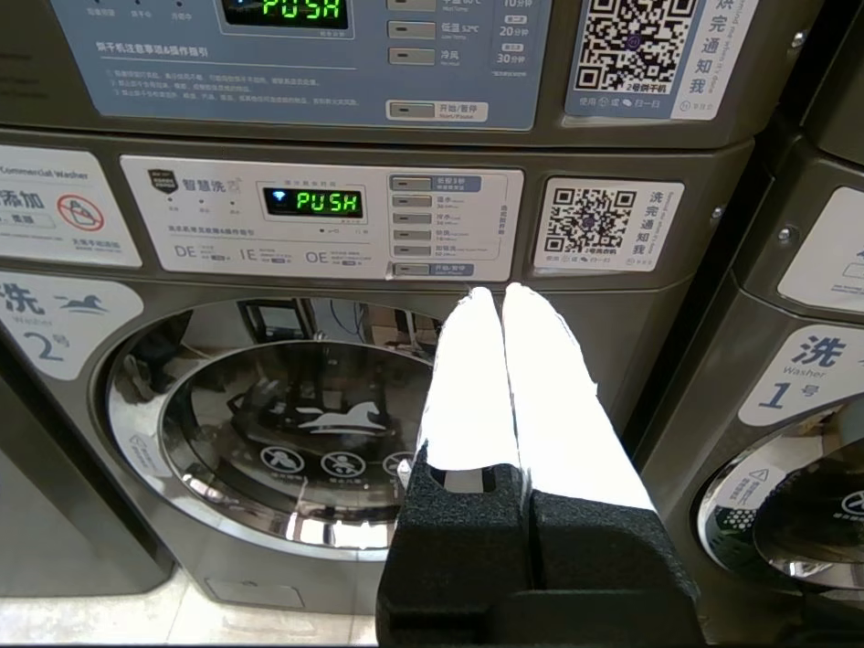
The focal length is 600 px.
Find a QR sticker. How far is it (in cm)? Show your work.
Pixel: (637, 30)
Edge pixels: (582, 42), (683, 47)
Apparent size = sqrt((683 - 582)^2 + (47 - 42)^2) = 101 px
Real size: about 6.2 cm
Depth = focal length * real size / apparent size = 600 * 6.2 / 101 = 36.8 cm
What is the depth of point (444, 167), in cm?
41.3
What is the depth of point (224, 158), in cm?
40.8
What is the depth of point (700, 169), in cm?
42.3
